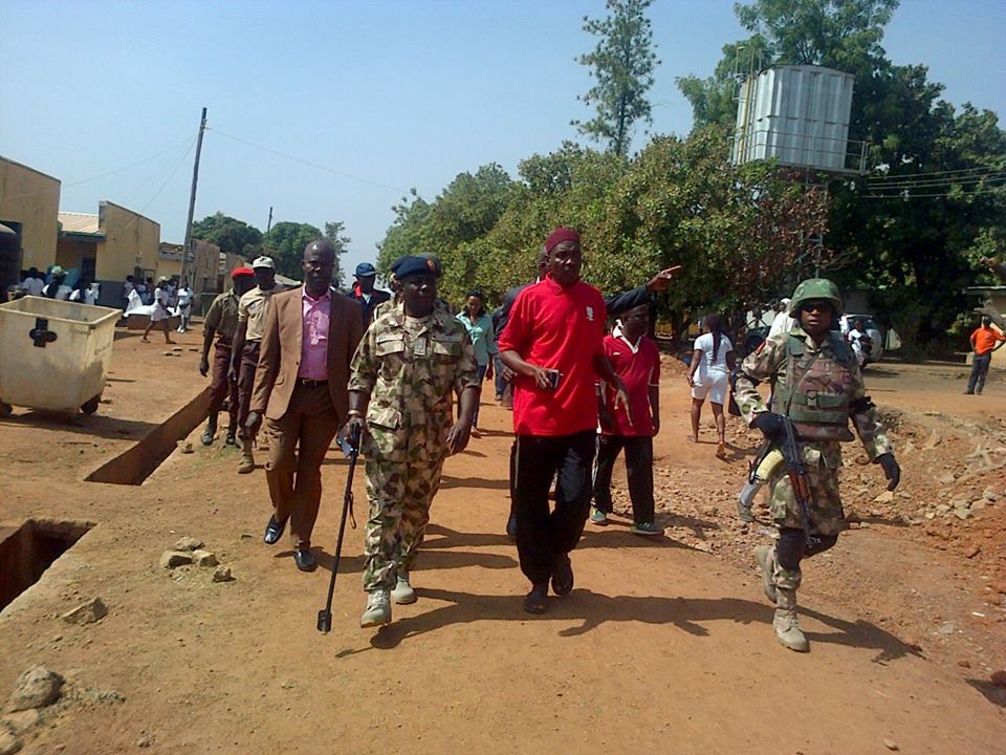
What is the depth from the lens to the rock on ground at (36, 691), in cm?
331.4
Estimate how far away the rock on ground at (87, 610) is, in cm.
411.7
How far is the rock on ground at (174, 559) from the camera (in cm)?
494.1
